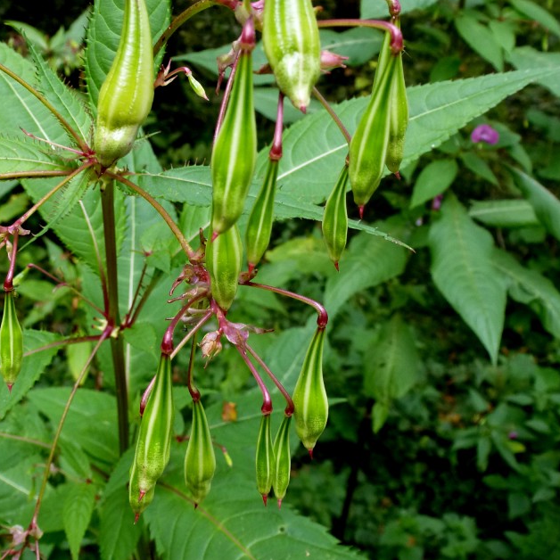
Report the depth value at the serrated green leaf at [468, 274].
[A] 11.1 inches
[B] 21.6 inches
[A] 11.1 inches
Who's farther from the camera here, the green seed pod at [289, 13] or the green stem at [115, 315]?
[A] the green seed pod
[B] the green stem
[B] the green stem
